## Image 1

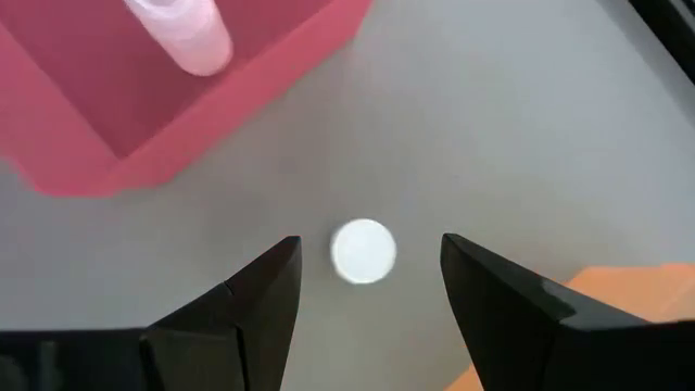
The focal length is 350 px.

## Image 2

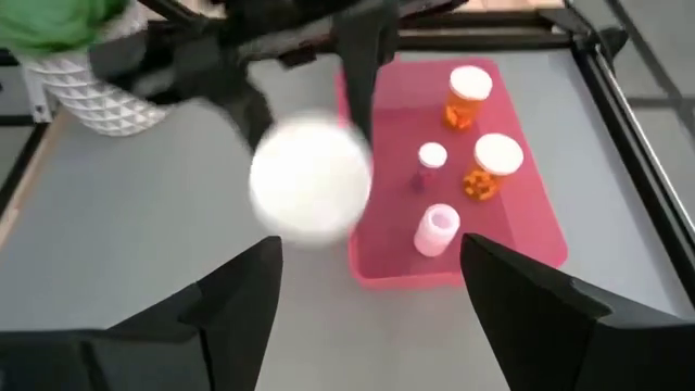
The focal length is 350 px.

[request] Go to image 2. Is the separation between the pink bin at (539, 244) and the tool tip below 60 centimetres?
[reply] yes
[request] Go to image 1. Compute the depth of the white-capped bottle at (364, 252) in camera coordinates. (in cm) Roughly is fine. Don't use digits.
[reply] twenty centimetres
